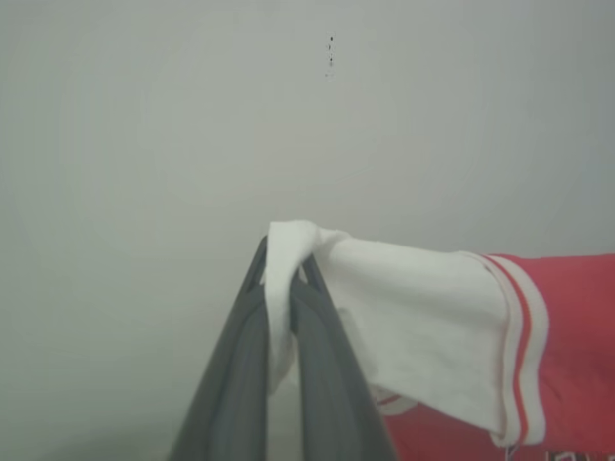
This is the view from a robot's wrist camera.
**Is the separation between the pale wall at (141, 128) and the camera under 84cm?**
yes

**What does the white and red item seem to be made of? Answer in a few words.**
Soft woven or knitted fabric

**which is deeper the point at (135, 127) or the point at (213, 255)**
That would be the point at (213, 255).

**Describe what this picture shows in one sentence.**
A dark gripper holds up a piece of white and red cloth, which hangs off to the right in front of a plain pale background.

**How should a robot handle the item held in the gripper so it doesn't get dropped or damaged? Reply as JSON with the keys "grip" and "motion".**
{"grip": "keep the jaws closed firmly on the pinched fold so the soft item doesn't slip out", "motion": "move slowly and smoothly, letting the loose part hang without snagging or being pulled hard"}

